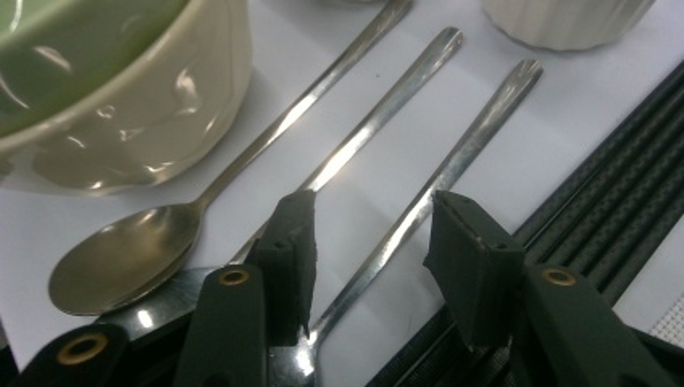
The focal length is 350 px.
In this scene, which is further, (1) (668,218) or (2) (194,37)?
(1) (668,218)

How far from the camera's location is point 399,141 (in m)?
0.14

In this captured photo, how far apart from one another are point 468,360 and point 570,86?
0.11 meters

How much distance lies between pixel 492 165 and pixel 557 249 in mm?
35

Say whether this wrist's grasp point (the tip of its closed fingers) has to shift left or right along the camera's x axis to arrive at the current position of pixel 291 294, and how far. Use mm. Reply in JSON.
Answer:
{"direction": "left", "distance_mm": 19}

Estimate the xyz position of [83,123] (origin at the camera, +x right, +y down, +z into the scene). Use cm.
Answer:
(-6.0, -1.6, 8.1)

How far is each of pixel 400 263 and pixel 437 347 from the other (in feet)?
0.09

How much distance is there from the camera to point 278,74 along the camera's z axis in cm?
15.8

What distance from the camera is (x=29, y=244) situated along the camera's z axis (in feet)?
0.46

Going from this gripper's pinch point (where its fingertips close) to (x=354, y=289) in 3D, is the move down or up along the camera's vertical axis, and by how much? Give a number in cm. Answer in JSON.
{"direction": "down", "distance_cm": 2.5}

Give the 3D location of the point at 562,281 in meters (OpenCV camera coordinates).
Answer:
(0.042, 0.017, 0.066)

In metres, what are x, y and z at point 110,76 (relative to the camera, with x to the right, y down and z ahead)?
(-0.052, -0.026, 0.078)

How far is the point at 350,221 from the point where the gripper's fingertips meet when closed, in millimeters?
16

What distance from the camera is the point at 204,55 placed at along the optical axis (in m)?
0.10

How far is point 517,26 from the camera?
135 millimetres

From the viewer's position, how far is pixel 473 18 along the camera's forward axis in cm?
15.3

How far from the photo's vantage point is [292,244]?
0.07 metres

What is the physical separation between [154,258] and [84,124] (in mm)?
59

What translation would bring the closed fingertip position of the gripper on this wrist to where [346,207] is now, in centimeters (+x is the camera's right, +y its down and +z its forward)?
(-0.7, -0.2, 1.7)

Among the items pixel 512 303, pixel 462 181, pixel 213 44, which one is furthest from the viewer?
pixel 462 181

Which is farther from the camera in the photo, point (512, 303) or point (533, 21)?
point (533, 21)

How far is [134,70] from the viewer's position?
8.0cm

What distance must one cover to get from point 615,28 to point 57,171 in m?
0.19

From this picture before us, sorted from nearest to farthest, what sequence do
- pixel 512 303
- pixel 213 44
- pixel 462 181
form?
1. pixel 512 303
2. pixel 213 44
3. pixel 462 181

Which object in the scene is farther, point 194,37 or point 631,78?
point 631,78

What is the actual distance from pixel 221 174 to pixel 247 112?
0.03m

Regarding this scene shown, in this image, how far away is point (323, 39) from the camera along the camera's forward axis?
0.531 ft
